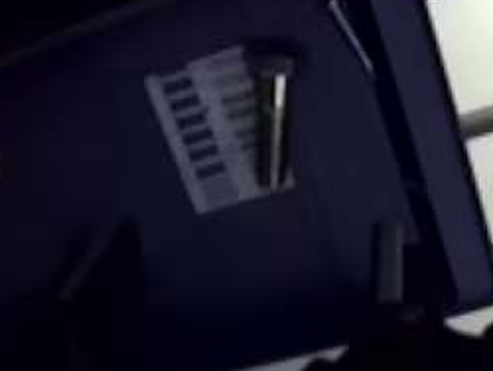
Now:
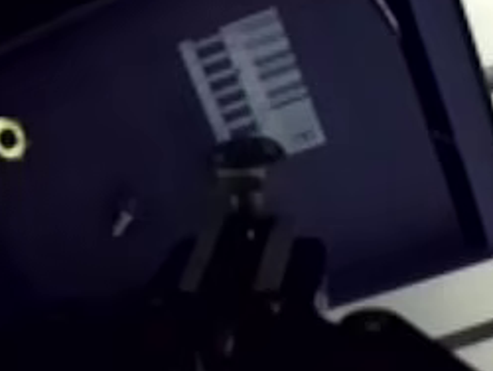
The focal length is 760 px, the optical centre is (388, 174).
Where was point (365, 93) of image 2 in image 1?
[336, 137]
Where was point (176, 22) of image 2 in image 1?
[142, 57]
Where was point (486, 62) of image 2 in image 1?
[461, 108]
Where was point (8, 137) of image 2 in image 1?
out of view
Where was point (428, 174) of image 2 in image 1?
[400, 222]
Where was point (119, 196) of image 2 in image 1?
[81, 230]
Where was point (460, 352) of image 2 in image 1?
out of view
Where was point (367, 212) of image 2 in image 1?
[335, 257]
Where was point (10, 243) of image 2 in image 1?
out of view
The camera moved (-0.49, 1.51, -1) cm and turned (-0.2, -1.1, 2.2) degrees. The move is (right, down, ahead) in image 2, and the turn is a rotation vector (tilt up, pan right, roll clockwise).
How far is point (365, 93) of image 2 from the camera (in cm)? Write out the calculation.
Match in image 1: (336, 137)
Lens distortion: small
Without the rotation = (336, 137) rotated by (0.2, 1.1, -2.2) degrees = (349, 136)
Disparity in y = 136 - 93 = 43 px
Pixels from centre = 136 - 174 = -38 px
Depth = (focal length * move down - pixels from centre * move ahead) / disparity = (760 * 1.51 - (-38) * (-1)) / 43 = (1147.6 - 38) / 43 = 1109.6 / 43 = 25.8 cm
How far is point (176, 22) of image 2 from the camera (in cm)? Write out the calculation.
Match in image 1: (142, 57)
Lens distortion: too large to triangulate
Depth by eye ≈ 24.3 cm
